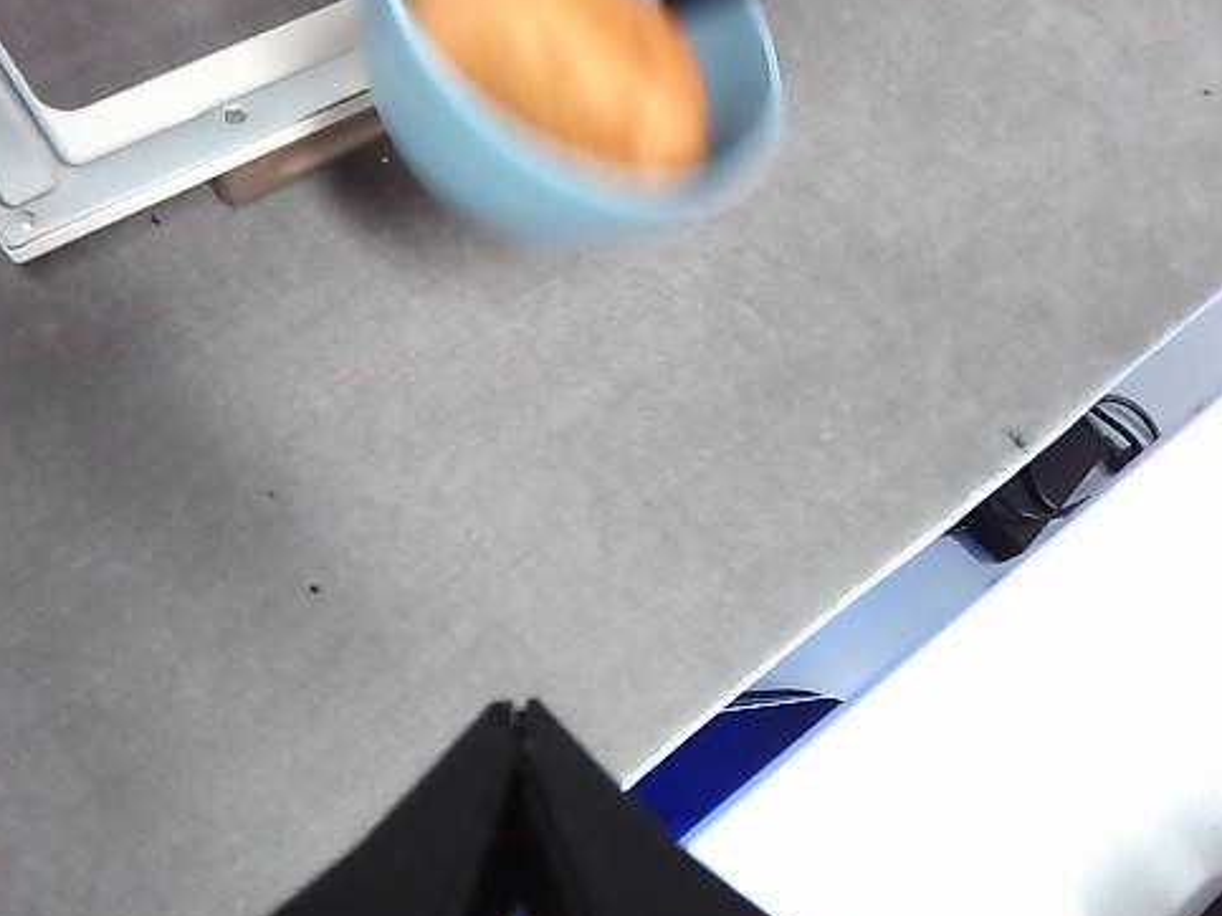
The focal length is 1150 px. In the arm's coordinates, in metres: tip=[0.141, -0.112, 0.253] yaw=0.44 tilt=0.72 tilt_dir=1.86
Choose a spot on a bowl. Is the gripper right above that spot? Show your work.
Bowl: at (575, 142)
Where the gripper would land: (416, 882)
Offset right in the image ≈ 0.034 m
Offset up in the image ≈ 0.190 m
Image right, in the arm's axes = (cos(yaw), sin(yaw)) = (cos(0.44), sin(0.44)) = (0.905, 0.426)
Image up, in the arm's axes = (-sin(yaw), cos(yaw)) = (-0.426, 0.905)
Move = offset right × image right + offset up × image up = 0.034 × (0.905, 0.426) + 0.190 × (-0.426, 0.905) = (-0.050, 0.186) m
Goal = tip + move = (0.141, -0.112) + (-0.050, 0.186) = (0.091, 0.074) m
Distance to move = √((-0.050)² + 0.186²) = 0.193 m
Lined up (within 0.02 m)? 0.193 ≥ 0.02, so no
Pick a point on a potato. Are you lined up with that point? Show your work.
Potato: at (560, 44)
Where the gripper would land: (416, 882)
Offset right in the image ≈ 0.028 m
Offset up in the image ≈ 0.215 m
Image right, in the arm's axes = (cos(yaw), sin(yaw)) = (cos(0.44), sin(0.44)) = (0.905, 0.426)
Image up, in the arm's axes = (-sin(yaw), cos(yaw)) = (-0.426, 0.905)
Move = offset right × image right + offset up × image up = 0.028 × (0.905, 0.426) + 0.215 × (-0.426, 0.905) = (-0.066, 0.207) m
Goal = tip + move = (0.141, -0.112) + (-0.066, 0.207) = (0.075, 0.095) m
Distance to move = √((-0.066)² + 0.207²) = 0.217 m
Lined up (within 0.02 m)? 0.217 ≥ 0.02, so no
